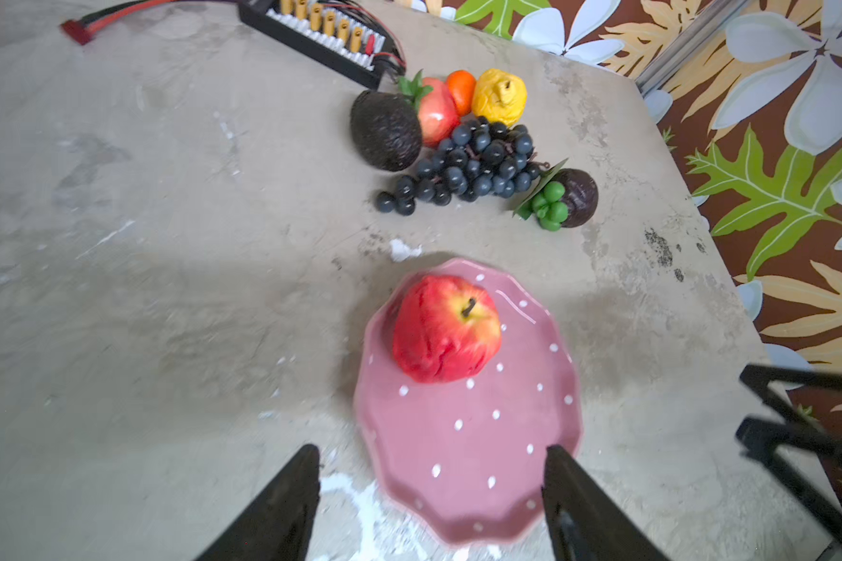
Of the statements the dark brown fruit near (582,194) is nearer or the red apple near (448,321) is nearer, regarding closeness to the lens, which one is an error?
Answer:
the dark brown fruit is nearer
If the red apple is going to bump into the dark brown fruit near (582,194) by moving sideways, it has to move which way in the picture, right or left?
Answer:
right
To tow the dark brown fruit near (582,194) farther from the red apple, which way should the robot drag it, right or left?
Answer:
right
